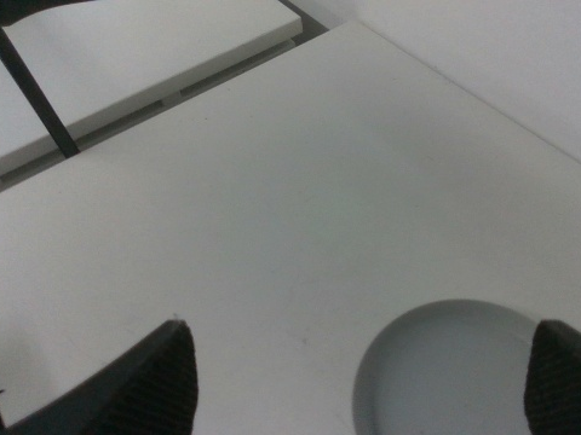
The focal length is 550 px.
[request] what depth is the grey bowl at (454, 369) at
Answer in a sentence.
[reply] Its depth is about 46.2cm.
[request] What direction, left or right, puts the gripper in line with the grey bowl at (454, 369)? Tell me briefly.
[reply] Right for the grey bowl at (454, 369).
